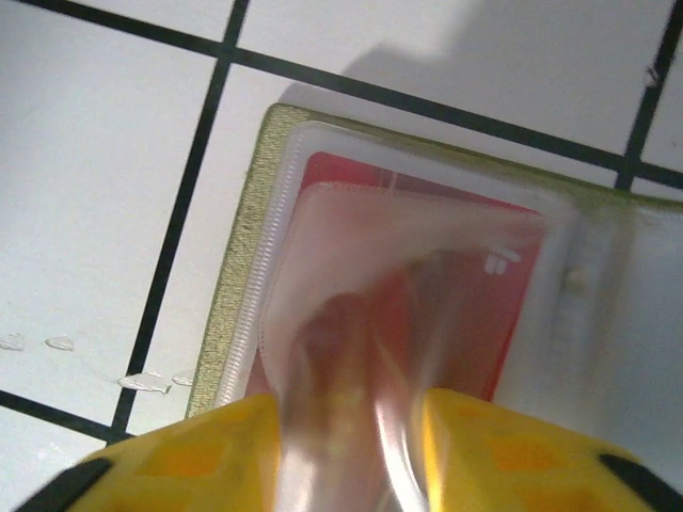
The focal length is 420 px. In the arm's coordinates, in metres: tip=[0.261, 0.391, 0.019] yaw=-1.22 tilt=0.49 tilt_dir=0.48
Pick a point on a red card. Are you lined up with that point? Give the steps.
Red card: pixel (479, 320)
Spot straight below the gripper: (351, 407)
Offset right in the image ≈ 0.030 m
Offset up in the image ≈ 0.021 m
Image right, in the arm's axes = (cos(yaw), sin(yaw)) = (cos(-1.22), sin(-1.22)) = (0.344, -0.939)
Image up, in the arm's axes = (-sin(yaw), cos(yaw)) = (0.939, 0.344)
Move = offset right × image right + offset up × image up = 0.030 × (0.344, -0.939) + 0.021 × (0.939, 0.344) = (0.030, -0.021) m
Target = tip + move = (0.261, 0.391) + (0.030, -0.021) = (0.291, 0.370) m
Distance to move = √(0.030² + (-0.021)²) = 0.037 m
Lined up (within 0.02 m)? 0.037 ≥ 0.02, so no
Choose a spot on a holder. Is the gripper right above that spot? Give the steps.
Holder: pixel (238, 300)
Spot straight below the gripper: (351, 407)
Offset right in the image ≈ -0.028 m
Offset up in the image ≈ 0.026 m
Image right, in the arm's axes = (cos(yaw), sin(yaw)) = (cos(-1.22), sin(-1.22)) = (0.344, -0.939)
Image up, in the arm's axes = (-sin(yaw), cos(yaw)) = (0.939, 0.344)
Move = offset right × image right + offset up × image up = -0.028 × (0.344, -0.939) + 0.026 × (0.939, 0.344) = (0.015, 0.035) m
Target = tip + move = (0.261, 0.391) + (0.015, 0.035) = (0.276, 0.426) m
Distance to move = √(0.015² + 0.035²) = 0.038 m
Lined up (within 0.02 m)? 0.038 ≥ 0.02, so no
